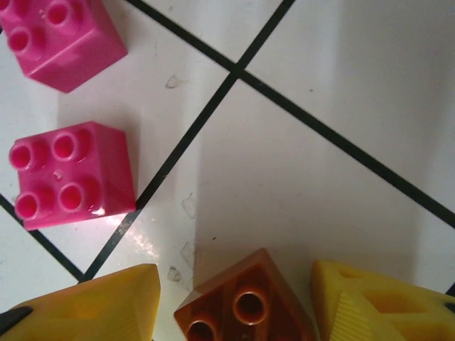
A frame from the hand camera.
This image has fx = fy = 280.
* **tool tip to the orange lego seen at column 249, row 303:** 1.4 cm
